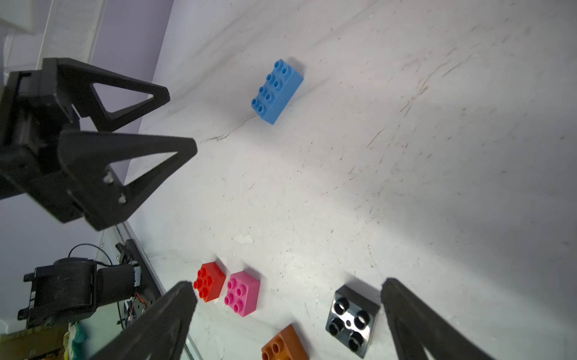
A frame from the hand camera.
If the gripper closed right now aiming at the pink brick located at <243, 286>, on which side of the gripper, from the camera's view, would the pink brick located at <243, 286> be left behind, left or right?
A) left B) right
A) left
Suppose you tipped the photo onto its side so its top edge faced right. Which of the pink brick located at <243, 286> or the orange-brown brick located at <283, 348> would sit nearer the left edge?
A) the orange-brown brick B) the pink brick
A) the orange-brown brick
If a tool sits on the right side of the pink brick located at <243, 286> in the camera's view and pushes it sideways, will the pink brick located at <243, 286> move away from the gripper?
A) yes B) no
A) yes
